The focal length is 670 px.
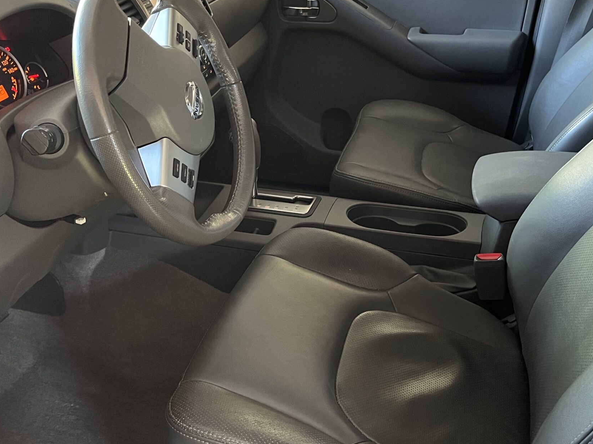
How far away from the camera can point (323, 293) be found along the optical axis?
4.03 ft

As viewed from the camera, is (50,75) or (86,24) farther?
(50,75)

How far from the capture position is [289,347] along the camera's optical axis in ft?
3.59

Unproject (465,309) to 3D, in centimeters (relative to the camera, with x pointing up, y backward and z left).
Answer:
(-16, -128, -32)

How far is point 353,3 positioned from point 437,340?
1488 millimetres

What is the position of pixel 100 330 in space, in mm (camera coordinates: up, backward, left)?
(-300, -1867, 543)

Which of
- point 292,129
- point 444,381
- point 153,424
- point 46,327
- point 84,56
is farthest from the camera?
point 292,129

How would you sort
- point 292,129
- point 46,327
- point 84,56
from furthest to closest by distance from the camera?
point 292,129 > point 46,327 > point 84,56

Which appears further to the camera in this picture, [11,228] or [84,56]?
[11,228]

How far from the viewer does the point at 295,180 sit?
2.51 m

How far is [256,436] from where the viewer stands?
3.06ft

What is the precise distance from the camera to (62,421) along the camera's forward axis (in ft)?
5.19

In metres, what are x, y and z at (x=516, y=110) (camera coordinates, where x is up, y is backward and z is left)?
(0.39, -2.33, -0.76)

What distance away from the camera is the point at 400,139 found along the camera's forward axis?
199 centimetres

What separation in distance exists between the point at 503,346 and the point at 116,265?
1.31 meters

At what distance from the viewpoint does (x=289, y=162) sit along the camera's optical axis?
2493 mm

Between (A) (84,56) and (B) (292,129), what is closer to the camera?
(A) (84,56)

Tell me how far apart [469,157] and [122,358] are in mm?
1130

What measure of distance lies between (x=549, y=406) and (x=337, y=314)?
0.39m

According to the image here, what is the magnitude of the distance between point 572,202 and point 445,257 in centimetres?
53

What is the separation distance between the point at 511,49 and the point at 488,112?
23cm

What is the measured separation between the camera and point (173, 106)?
1095mm

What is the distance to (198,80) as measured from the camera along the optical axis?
120cm
